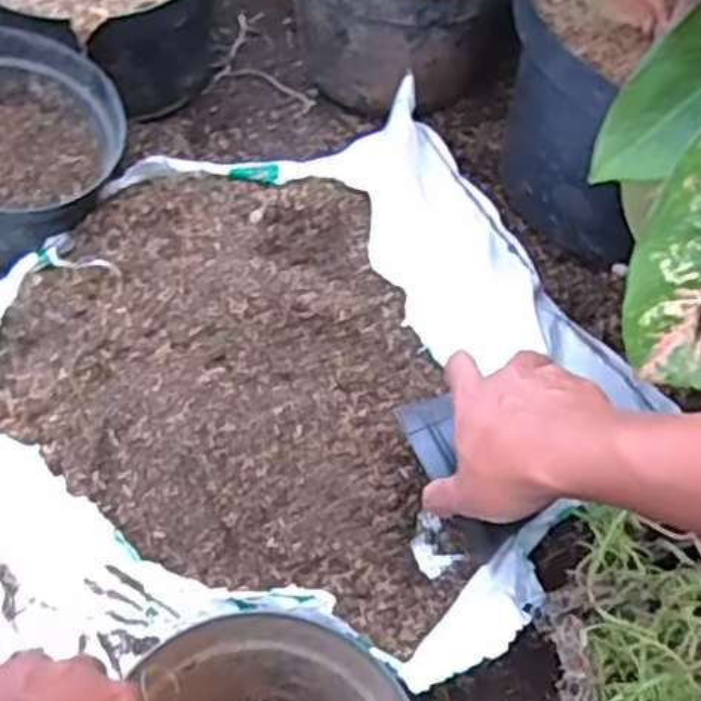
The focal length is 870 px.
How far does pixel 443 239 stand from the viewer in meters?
0.71

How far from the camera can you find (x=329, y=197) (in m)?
0.72

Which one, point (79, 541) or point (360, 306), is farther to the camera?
point (360, 306)

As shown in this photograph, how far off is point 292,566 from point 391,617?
0.274 feet

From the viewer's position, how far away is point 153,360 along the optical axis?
62.5cm

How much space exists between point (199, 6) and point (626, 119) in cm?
38.9

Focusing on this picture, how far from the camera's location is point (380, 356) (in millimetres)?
694

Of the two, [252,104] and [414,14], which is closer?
[414,14]

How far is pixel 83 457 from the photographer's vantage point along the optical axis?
1.803 feet

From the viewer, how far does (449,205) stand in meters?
0.73

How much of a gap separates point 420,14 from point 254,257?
0.23 metres

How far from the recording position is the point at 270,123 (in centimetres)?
83.6

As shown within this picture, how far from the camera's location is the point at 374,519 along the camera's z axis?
2.078 ft

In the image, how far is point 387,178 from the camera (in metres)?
0.72

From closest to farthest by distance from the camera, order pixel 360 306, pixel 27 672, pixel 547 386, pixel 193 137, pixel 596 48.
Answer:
pixel 27 672 → pixel 547 386 → pixel 596 48 → pixel 360 306 → pixel 193 137

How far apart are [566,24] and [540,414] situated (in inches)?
13.05

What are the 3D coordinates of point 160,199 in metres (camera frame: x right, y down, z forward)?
(-0.157, -0.124, 0.725)

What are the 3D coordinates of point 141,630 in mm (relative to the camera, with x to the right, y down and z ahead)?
(-127, 170, 516)

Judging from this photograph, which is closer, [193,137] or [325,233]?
[325,233]

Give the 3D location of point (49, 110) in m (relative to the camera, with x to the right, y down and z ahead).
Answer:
(-0.255, -0.203, 0.744)

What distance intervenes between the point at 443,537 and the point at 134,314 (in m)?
0.28

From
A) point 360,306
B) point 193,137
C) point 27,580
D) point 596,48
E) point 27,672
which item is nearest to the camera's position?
point 27,672

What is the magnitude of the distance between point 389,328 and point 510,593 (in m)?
0.23
